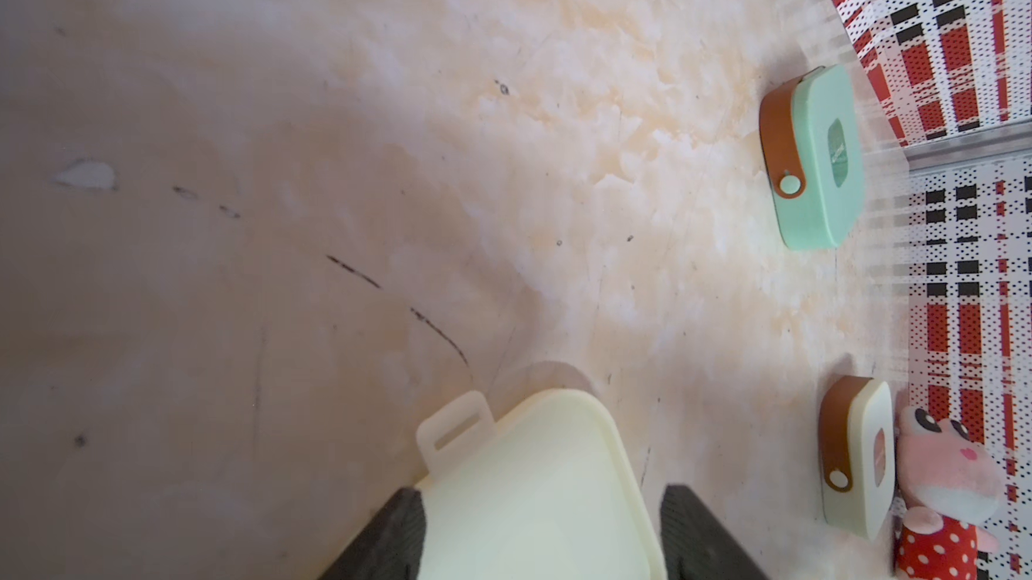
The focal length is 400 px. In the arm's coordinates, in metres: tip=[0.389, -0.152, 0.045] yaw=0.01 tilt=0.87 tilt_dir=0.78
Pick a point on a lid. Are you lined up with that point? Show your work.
Lid: at (541, 555)
Going straight down, the gripper lands at: (476, 472)
Error right in the picture ≈ 0.026 m
Error up in the picture ≈ -0.031 m
Picture right, in the arm's axes = (cos(yaw), sin(yaw)) = (cos(0.01), sin(0.01)) = (1.000, 0.010)
Picture up, in the arm's axes = (-sin(yaw), cos(yaw)) = (-0.010, 1.000)
Move = error right · picture right + error up · picture up = 0.026 · (1.000, 0.010) + (-0.031) · (-0.010, 1.000) = (0.026, -0.031) m
Target = tip + move = (0.389, -0.152) + (0.026, -0.031) = (0.415, -0.183) m
Distance to move = √(0.026² + (-0.031)²) = 0.040 m
Lined up (within 0.02 m)? 0.040 ≥ 0.02, so no
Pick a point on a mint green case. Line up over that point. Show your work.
Mint green case: at (818, 216)
Going straight down, the gripper lands at: (476, 472)
Error right in the picture ≈ 0.230 m
Error up in the picture ≈ 0.103 m
Picture right, in the arm's axes = (cos(yaw), sin(yaw)) = (cos(0.01), sin(0.01)) = (1.000, 0.010)
Picture up, in the arm's axes = (-sin(yaw), cos(yaw)) = (-0.010, 1.000)
Move = error right · picture right + error up · picture up = 0.230 · (1.000, 0.010) + 0.103 · (-0.010, 1.000) = (0.229, 0.105) m
Target = tip + move = (0.389, -0.152) + (0.229, 0.105) = (0.618, -0.047) m
Distance to move = √(0.229² + 0.105²) = 0.252 m
Lined up before moving (within 0.02 m)? 0.252 ≥ 0.02, so no
